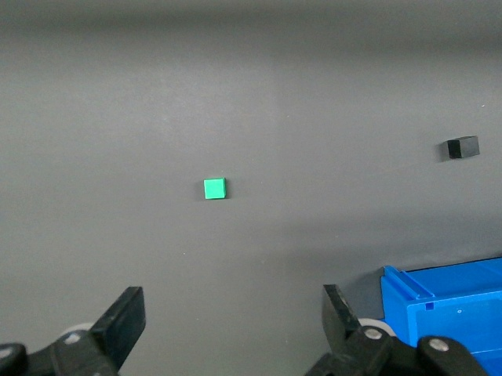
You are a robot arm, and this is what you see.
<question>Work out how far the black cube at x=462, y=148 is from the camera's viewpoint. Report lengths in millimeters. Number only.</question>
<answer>579</answer>
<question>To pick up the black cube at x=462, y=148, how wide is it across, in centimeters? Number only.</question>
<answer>5.2</answer>
